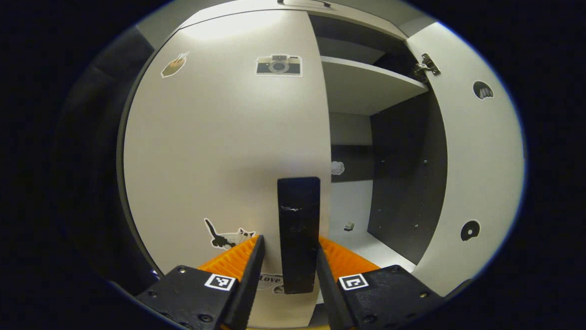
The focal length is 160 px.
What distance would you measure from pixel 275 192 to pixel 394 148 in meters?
0.349

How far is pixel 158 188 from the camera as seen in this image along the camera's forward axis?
0.399 ft

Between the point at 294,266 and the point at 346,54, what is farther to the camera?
the point at 346,54

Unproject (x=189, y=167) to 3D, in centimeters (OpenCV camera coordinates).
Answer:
(-9.8, 0.3, 12.7)

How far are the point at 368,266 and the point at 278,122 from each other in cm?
14.8

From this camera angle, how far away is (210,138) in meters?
0.130

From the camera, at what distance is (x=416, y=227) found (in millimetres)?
244

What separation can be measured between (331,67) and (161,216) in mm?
324

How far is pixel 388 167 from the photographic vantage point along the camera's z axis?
0.374 metres

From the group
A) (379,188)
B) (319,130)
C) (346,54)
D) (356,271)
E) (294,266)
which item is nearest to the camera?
(356,271)

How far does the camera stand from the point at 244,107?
0.134 metres

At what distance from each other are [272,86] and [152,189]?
0.177m

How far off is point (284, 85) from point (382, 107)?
0.342 m

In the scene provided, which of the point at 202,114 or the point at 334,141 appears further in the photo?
the point at 334,141

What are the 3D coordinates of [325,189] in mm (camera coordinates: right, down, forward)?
(30, 26, 144)

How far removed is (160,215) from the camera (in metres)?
0.122

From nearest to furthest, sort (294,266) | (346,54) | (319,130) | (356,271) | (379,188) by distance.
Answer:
(356,271)
(294,266)
(319,130)
(346,54)
(379,188)

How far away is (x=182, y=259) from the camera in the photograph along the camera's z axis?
4.98 inches

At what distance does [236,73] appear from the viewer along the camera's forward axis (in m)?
0.132

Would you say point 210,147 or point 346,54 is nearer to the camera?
point 210,147

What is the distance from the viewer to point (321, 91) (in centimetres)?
14.3

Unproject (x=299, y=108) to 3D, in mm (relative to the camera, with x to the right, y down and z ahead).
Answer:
(7, -60, 140)

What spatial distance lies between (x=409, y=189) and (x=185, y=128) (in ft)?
1.369
